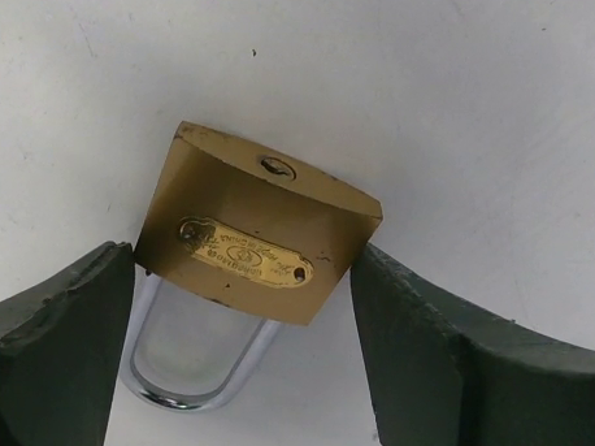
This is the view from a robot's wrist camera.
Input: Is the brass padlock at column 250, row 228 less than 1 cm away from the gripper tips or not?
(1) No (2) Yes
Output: (1) No
